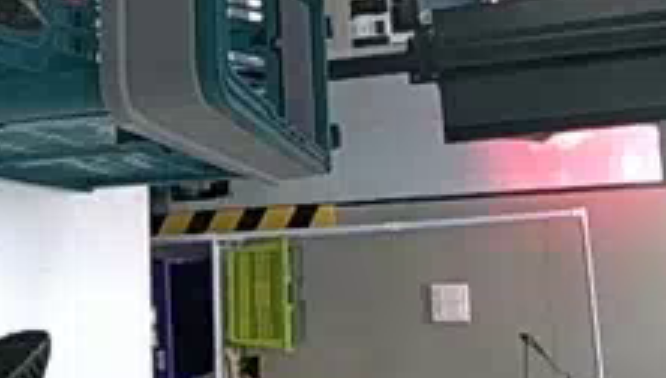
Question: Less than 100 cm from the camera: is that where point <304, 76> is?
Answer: yes

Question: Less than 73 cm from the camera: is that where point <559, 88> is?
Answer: no

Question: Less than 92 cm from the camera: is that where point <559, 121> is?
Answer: no

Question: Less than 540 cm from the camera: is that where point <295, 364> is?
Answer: yes

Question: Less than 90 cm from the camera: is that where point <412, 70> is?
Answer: no

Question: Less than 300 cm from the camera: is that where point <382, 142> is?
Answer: yes

